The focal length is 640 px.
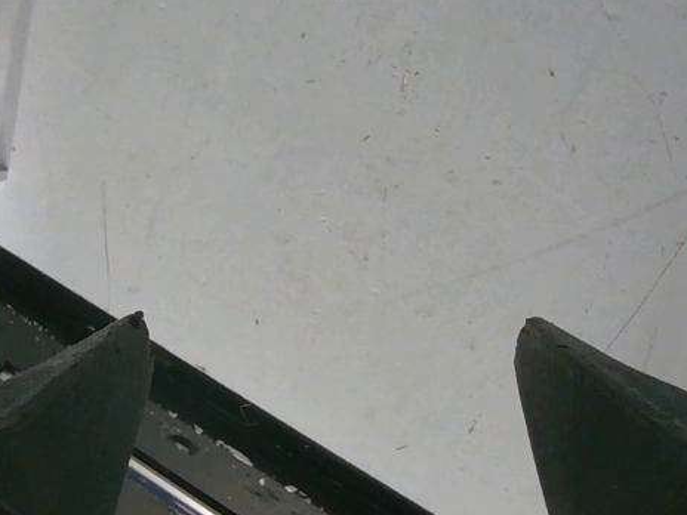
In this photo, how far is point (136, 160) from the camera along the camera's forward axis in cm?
33.1

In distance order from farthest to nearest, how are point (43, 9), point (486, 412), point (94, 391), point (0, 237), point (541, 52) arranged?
1. point (0, 237)
2. point (43, 9)
3. point (486, 412)
4. point (541, 52)
5. point (94, 391)

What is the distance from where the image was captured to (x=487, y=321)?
289 mm

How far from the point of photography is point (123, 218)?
345 millimetres

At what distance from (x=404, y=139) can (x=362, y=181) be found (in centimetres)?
2.8

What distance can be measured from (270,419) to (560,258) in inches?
7.26

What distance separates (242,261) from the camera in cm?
32.6

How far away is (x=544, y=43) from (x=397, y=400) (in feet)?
0.580

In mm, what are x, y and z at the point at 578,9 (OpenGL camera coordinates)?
(89, 94, -242)

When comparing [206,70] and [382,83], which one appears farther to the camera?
[206,70]

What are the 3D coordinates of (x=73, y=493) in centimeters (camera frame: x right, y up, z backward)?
(-4.4, -3.9, -10.3)

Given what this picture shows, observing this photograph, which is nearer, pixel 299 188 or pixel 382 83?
pixel 382 83

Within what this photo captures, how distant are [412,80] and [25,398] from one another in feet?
0.706

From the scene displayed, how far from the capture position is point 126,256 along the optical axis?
35.2 cm

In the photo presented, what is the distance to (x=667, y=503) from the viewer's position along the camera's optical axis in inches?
3.22

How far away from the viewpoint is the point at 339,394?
32.8 cm

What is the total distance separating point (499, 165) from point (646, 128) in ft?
0.187

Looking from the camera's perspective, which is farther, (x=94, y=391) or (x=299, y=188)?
(x=299, y=188)

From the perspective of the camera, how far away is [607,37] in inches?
9.49

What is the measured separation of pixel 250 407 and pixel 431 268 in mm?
142

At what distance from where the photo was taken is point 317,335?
0.323 metres

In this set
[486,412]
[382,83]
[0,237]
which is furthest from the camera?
[0,237]

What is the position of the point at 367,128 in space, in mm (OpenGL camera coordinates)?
(11, 57, -283)
